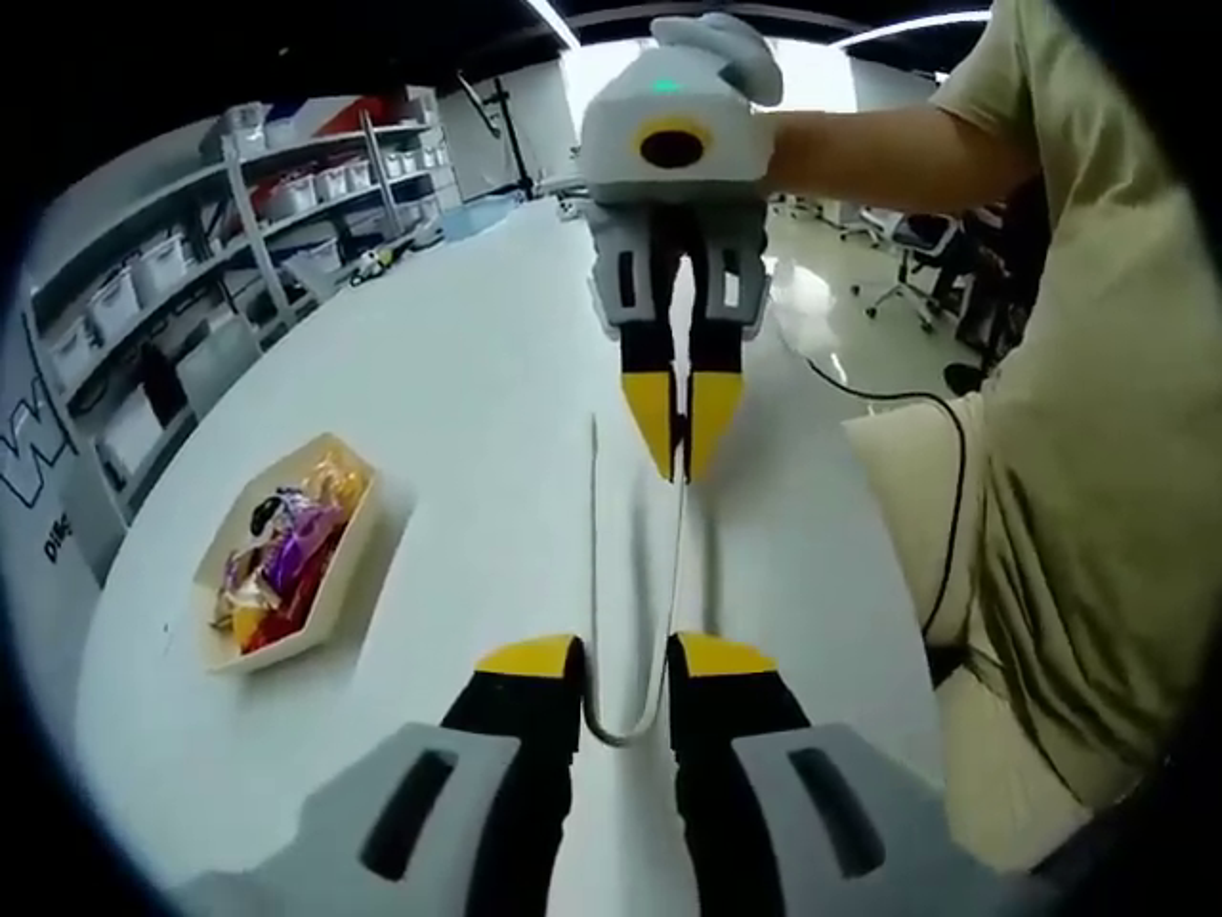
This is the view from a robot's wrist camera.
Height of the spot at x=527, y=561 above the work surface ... 0 millimetres
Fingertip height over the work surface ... 42 millimetres
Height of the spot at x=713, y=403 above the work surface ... 63 millimetres
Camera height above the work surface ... 162 millimetres
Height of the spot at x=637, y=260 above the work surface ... 112 millimetres
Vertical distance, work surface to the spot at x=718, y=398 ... 64 millimetres
